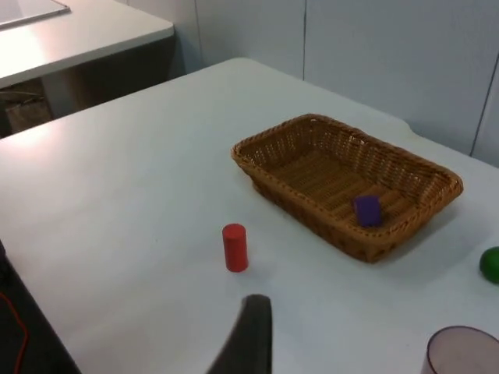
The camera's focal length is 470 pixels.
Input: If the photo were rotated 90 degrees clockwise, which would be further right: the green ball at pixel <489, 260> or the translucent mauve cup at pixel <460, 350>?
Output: the green ball
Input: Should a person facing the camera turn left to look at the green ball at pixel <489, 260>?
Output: yes
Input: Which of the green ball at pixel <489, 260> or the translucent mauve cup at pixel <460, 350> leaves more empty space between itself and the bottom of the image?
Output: the green ball
